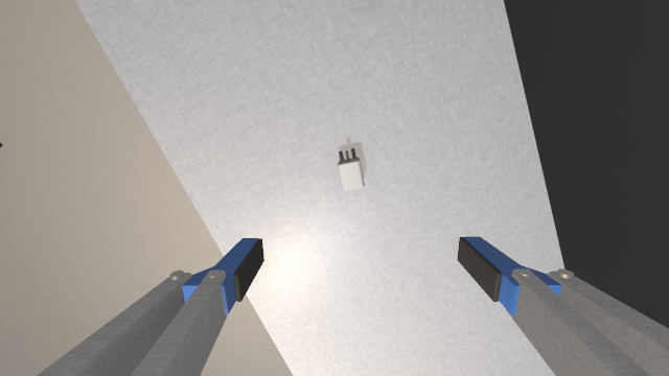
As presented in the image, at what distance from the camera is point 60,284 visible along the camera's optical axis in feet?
5.68

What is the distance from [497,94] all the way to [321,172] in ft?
1.06

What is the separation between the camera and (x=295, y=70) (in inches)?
16.57

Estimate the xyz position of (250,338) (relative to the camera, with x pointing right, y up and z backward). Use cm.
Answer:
(-59.3, -106.5, -176.9)

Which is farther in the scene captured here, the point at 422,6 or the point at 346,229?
the point at 346,229

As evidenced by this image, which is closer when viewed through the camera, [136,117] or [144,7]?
[144,7]

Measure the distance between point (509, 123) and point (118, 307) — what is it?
243.7 centimetres

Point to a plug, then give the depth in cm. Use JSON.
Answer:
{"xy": [350, 171], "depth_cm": 41.6}

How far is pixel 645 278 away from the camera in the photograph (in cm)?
56.1

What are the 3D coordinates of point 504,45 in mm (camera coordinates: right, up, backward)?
(268, 225, -396)

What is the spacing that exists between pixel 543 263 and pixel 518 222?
0.10 meters

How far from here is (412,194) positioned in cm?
46.6

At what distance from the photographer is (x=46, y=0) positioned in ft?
4.18

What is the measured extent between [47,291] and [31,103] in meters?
1.28

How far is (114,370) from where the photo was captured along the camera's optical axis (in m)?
0.07

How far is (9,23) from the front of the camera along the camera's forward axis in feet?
4.30

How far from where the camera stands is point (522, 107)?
16.44 inches

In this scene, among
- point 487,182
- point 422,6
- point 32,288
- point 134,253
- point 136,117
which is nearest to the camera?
point 422,6
